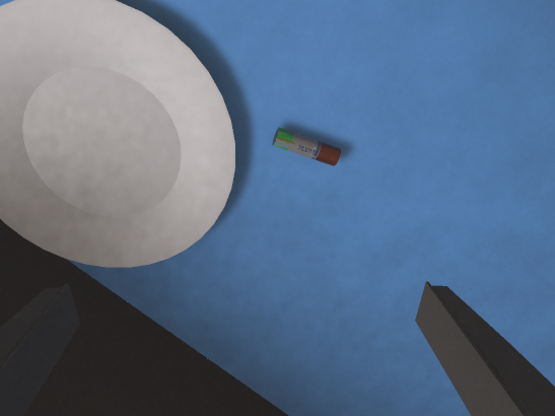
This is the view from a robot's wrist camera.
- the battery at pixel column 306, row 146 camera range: 33.0 centimetres
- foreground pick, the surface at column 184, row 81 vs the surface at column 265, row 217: the surface at column 184, row 81
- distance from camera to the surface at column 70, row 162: 33.2 centimetres
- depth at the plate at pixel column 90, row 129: 32.1 centimetres
